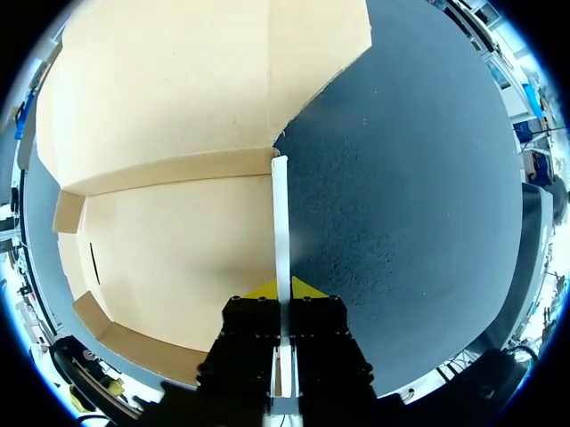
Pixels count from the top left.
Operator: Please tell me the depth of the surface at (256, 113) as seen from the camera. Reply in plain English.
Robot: Estimated at 4.1 inches.
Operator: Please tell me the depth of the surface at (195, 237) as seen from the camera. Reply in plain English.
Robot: It's roughly 4.3 inches from the lens.
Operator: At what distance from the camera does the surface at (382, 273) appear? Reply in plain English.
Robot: It's 4.5 inches away.
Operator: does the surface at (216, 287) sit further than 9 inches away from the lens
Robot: no
